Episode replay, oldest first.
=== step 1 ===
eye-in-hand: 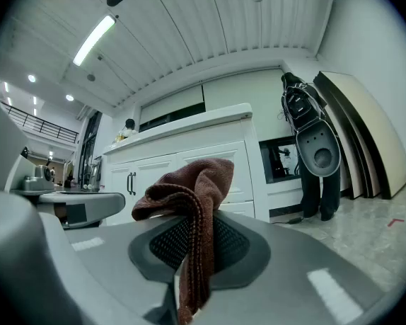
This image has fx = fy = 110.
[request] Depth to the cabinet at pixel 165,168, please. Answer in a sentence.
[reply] From the look of it, the cabinet at pixel 165,168 is 0.480 m from the camera.
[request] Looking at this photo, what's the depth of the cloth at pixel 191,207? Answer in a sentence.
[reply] From where the picture was taken, the cloth at pixel 191,207 is about 0.092 m away.
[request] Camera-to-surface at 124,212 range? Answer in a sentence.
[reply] Looking through the camera, the surface at 124,212 is about 0.533 m away.
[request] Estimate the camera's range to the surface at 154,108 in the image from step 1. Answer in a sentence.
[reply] Along the camera's viewing axis, the surface at 154,108 in the image from step 1 is 2.286 m out.
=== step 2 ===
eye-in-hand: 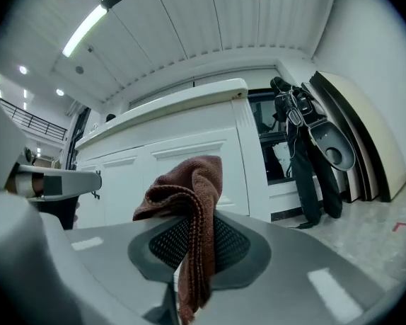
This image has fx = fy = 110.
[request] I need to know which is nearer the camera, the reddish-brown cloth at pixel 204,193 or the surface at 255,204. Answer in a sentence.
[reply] Of the reddish-brown cloth at pixel 204,193 and the surface at 255,204, the shallower in depth is the reddish-brown cloth at pixel 204,193.
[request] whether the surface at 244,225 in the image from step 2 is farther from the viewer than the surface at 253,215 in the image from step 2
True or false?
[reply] false
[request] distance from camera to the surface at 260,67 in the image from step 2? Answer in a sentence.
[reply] The surface at 260,67 in the image from step 2 lies at roughly 1.442 m from the camera.
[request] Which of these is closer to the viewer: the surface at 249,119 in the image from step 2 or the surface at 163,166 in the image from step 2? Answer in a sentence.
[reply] Of the surface at 249,119 in the image from step 2 and the surface at 163,166 in the image from step 2, the shallower in depth is the surface at 249,119 in the image from step 2.
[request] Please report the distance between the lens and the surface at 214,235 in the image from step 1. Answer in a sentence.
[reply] Looking through the camera, the surface at 214,235 in the image from step 1 is about 0.091 m away.
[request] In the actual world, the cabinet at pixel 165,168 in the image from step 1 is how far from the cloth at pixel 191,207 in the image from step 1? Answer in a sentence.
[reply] The vector from the cabinet at pixel 165,168 in the image from step 1 to the cloth at pixel 191,207 in the image from step 1 has a length of 0.422 m.
